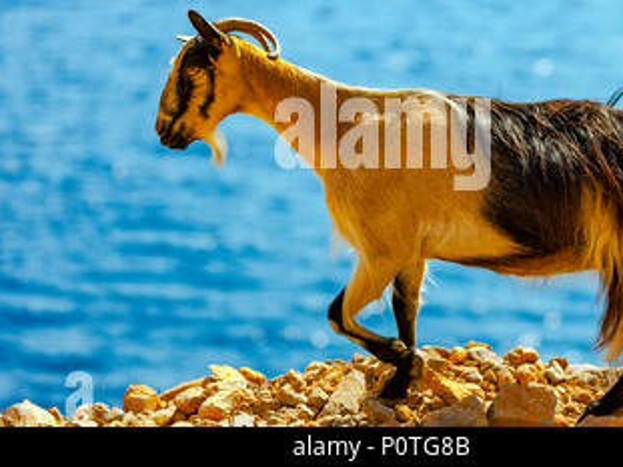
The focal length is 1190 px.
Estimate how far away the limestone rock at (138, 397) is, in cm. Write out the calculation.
Edge pixels: (122, 401), (160, 401)
Physical span ≈ 16.5 cm
Span in pixels = 160 − 122 = 38 px
Distance = focal length × physical span / span in pixels = 1190 × 16.5 / 38 = 516.7 cm
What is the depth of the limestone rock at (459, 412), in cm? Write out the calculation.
Edge pixels: (424, 418), (487, 418)
Physical span ≈ 23.9 cm
Span in pixels = 487 − 424 = 63 px
Distance = focal length × physical span / span in pixels = 1190 × 23.9 / 63 = 451.4 cm
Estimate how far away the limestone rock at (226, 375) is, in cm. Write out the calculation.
Edge pixels: (211, 377), (248, 382)
Physical span ≈ 16.8 cm
Span in pixels = √((248 − 211)² + (382 − 377)²) = 37 px
Distance = focal length × physical span / span in pixels = 1190 × 16.8 / 37 = 540.3 cm
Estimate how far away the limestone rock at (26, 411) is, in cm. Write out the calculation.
Edge pixels: (2, 419), (57, 419)
Physical span ≈ 22.8 cm
Span in pixels = 57 − 2 = 55 px
Distance = focal length × physical span / span in pixels = 1190 × 22.8 / 55 = 493.3 cm
